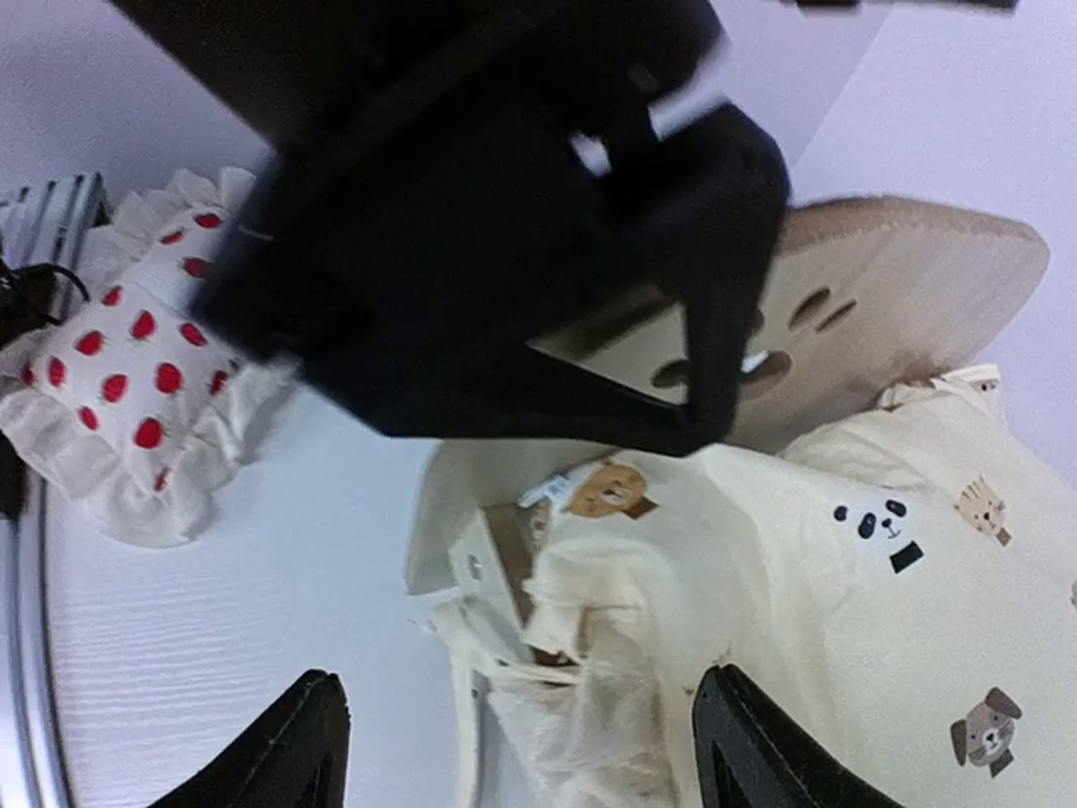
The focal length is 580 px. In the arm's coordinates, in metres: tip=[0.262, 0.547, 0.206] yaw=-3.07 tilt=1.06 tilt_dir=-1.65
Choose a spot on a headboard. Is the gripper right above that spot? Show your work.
Headboard: pixel (887, 287)
Going straight down, the gripper lands at: (416, 723)
Gap right in the image ≈ 0.118 m
Gap up in the image ≈ 0.112 m
Image right, in the arm's axes = (cos(yaw), sin(yaw)) = (cos(-3.07), sin(-3.07)) = (-0.997, -0.072)
Image up, in the arm's axes = (-sin(yaw), cos(yaw)) = (0.072, -0.997)
Move = gap right × image right + gap up × image up = 0.118 × (-0.997, -0.072) + 0.112 × (0.072, -0.997) = (-0.110, -0.120) m
Goal = tip + move = (0.262, 0.547) + (-0.110, -0.120) = (0.152, 0.427) m
Distance to move = √((-0.110)² + (-0.120)²) = 0.163 m
Lined up (within 0.02 m)? 0.163 ≥ 0.02, so no
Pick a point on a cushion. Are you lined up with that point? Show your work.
Cushion: pixel (132, 413)
Going straight down, the gripper lands at: (416, 723)
Gap right in the image ≈ -0.172 m
Gap up in the image ≈ 0.134 m
Image right, in the arm's axes = (cos(yaw), sin(yaw)) = (cos(-3.07), sin(-3.07)) = (-0.997, -0.072)
Image up, in the arm's axes = (-sin(yaw), cos(yaw)) = (0.072, -0.997)
Move = gap right × image right + gap up × image up = -0.172 × (-0.997, -0.072) + 0.134 × (0.072, -0.997) = (0.181, -0.121) m
Goal = tip + move = (0.262, 0.547) + (0.181, -0.121) = (0.443, 0.426) m
Distance to move = √(0.181² + (-0.121)²) = 0.218 m
Lined up (within 0.02 m)? 0.218 ≥ 0.02, so no
